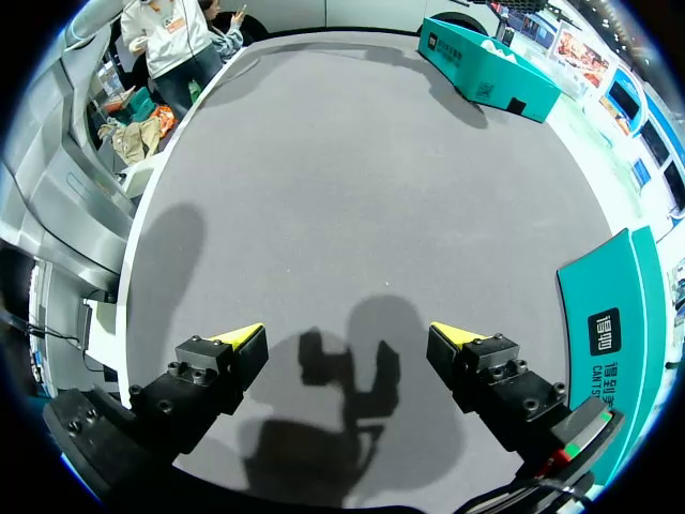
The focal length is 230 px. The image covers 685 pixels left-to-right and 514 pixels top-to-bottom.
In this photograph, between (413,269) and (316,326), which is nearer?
(316,326)

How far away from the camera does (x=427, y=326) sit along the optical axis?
201 millimetres

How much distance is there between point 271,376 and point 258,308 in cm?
6.8

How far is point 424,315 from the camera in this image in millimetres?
206

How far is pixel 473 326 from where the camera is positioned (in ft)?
0.656

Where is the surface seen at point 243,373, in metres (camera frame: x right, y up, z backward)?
(-0.045, -0.055, -0.080)

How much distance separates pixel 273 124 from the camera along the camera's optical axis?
1.051 ft

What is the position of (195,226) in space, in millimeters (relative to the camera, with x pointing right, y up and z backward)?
(-196, 26, -244)

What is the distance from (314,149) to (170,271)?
0.252 m

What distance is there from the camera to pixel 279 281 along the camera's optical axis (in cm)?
21.9

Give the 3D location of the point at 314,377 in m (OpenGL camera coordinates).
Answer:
(-0.031, -0.120, -0.182)

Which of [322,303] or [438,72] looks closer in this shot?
[322,303]

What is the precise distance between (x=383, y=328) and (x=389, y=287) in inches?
1.59

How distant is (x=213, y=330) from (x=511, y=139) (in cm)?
57.6

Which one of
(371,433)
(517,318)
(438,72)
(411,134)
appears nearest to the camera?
(371,433)

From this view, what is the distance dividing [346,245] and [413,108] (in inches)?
11.76

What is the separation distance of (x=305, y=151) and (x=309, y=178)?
52mm

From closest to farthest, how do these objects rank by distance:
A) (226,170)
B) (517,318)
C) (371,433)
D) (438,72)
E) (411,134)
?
1. (371,433)
2. (517,318)
3. (226,170)
4. (411,134)
5. (438,72)

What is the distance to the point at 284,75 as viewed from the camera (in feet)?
1.339

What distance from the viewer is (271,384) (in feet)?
0.581

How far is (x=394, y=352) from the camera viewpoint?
0.629ft

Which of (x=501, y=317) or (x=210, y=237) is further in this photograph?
(x=210, y=237)

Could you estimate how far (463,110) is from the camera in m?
0.359
